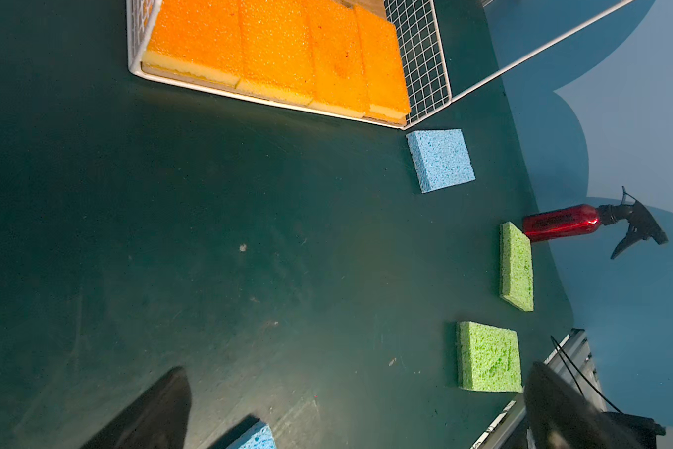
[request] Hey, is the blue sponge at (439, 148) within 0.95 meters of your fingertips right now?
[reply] Yes.
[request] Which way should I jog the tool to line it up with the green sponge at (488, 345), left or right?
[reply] Right.
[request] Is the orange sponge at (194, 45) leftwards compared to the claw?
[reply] Yes.
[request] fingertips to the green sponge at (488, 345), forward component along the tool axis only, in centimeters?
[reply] 22.9 centimeters.
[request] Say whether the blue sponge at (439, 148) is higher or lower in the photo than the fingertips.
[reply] Higher.
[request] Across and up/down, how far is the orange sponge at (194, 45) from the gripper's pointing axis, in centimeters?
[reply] Left by 11.6 centimeters, up by 6.7 centimeters.
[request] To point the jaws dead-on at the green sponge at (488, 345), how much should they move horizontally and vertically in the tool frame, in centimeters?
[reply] Right by 16.8 centimeters, down by 26.1 centimeters.
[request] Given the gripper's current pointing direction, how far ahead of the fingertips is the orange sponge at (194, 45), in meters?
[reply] 0.200 meters.
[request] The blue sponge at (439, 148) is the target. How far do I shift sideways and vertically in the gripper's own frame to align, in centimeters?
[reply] Right by 11.8 centimeters, down by 7.1 centimeters.
